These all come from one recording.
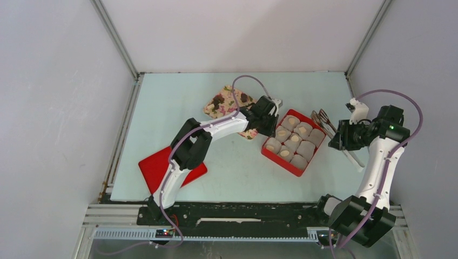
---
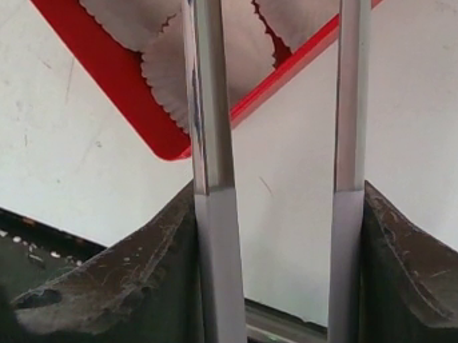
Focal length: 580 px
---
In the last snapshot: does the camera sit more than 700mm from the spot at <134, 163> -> No.
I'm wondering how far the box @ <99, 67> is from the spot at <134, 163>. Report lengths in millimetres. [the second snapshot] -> 79mm.
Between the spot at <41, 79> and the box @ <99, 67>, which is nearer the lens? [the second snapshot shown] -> The box @ <99, 67>.
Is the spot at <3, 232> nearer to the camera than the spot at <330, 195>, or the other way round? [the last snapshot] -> The spot at <330, 195>.
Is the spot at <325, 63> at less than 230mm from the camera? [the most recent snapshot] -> No.
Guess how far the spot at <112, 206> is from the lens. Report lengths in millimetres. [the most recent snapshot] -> 404mm.
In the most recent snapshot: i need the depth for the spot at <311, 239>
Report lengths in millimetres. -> 357mm.
